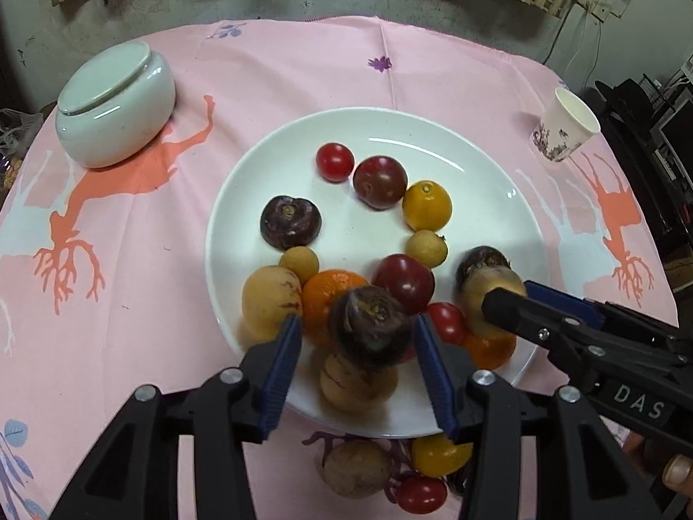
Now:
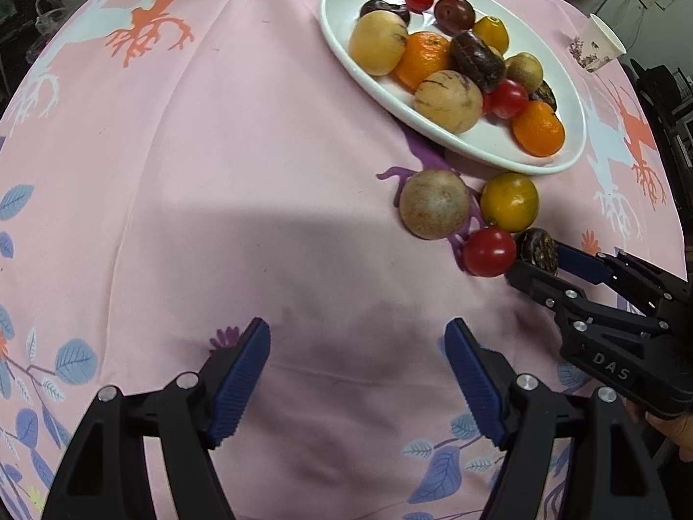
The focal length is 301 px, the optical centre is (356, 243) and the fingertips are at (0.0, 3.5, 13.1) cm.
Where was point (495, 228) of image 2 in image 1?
[423, 480]
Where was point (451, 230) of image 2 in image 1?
[379, 487]
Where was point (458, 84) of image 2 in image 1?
[358, 380]
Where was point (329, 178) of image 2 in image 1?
[258, 452]
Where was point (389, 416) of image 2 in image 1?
out of view
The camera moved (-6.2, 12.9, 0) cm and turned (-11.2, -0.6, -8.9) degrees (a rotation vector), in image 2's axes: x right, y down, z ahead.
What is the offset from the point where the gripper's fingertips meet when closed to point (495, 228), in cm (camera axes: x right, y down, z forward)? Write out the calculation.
Match in image 1: (423, 480)
Lens distortion: too large to triangulate
Depth by eye ≈ 16.2 cm
Right of the camera ≈ 8.1 cm
Down from the camera ≈ -0.9 cm
From the fingertips = (right, down, depth) - fingertips = (8.1, -0.9, 16.2) - (0.0, 3.5, 13.1) = (8.1, -4.4, 3.1) cm
Would the fingertips close on that exact spot? no
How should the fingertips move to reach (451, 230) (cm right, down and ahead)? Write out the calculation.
Match in image 1: (379, 487)
Lens distortion: too large to triangulate
Depth by eye ≈ 16.0 cm
Right of the camera ≈ 5.2 cm
Down from the camera ≈ -0.7 cm
From the fingertips = (right, down, depth) - fingertips = (5.2, -0.7, 16.0) - (0.0, 3.5, 13.1) = (5.2, -4.2, 2.9) cm
Would the fingertips close on that exact spot? no
